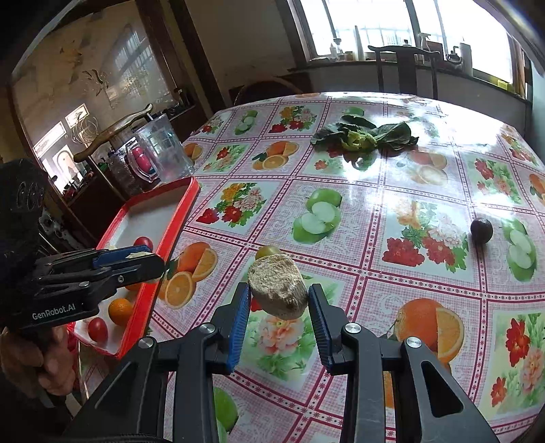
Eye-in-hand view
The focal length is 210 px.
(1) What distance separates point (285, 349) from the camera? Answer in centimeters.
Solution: 14.4 cm.
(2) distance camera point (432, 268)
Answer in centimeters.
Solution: 15.0 cm.
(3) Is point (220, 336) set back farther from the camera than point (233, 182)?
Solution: No.
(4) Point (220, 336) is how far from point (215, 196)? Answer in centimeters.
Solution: 27.9 cm.
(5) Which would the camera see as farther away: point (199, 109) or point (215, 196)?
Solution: Point (199, 109).
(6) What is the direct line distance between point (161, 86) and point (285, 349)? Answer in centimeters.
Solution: 192.2 cm.
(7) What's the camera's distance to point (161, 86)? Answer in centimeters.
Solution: 119.4 cm.
